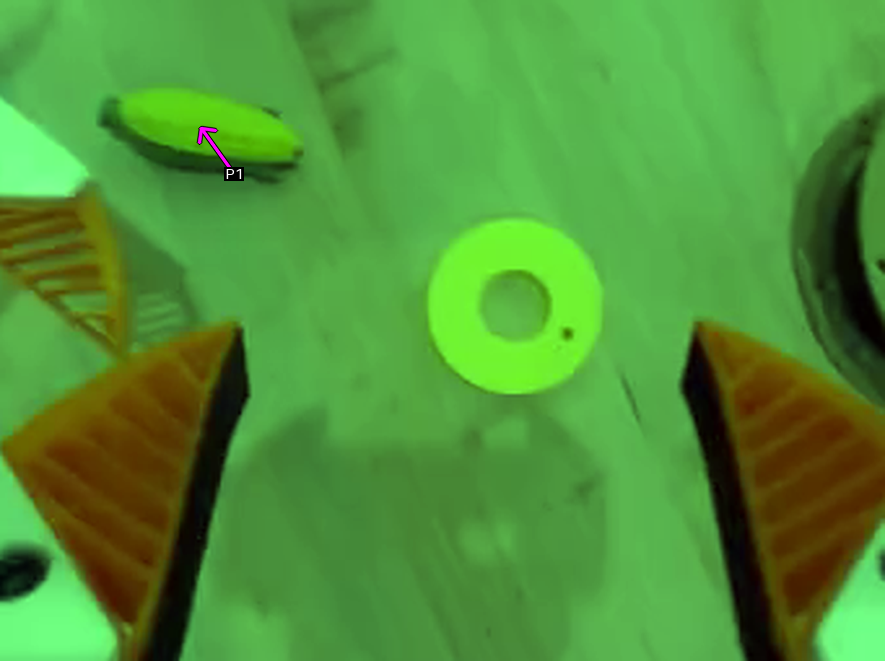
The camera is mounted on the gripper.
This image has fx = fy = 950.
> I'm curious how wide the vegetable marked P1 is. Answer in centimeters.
3.5 cm
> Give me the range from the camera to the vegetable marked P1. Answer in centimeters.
44.4 cm
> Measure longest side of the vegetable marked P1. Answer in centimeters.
9.5 cm
